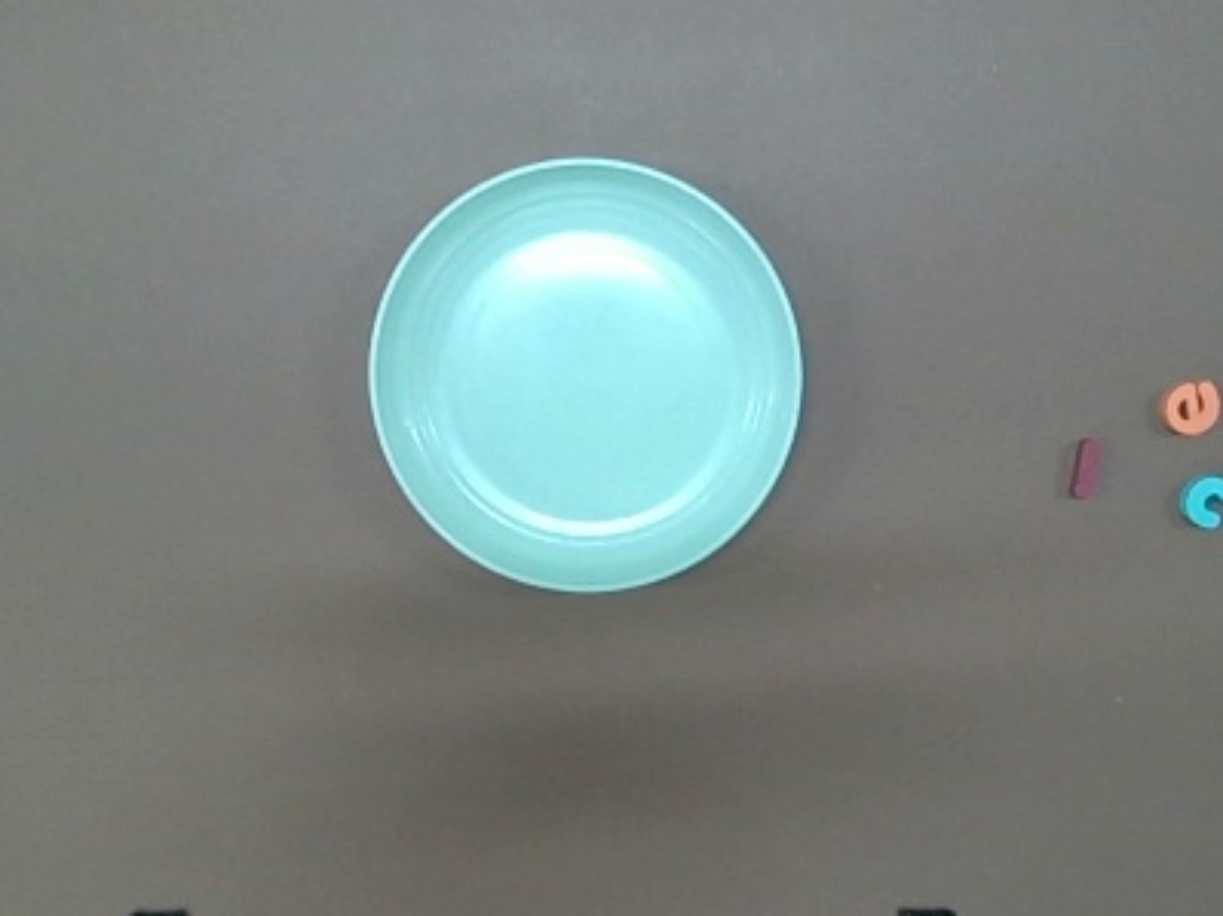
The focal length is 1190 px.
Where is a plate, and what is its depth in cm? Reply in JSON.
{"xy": [583, 359], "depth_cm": 55.6}
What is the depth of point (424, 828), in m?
0.600
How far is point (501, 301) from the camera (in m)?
0.552
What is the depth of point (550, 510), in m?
0.565
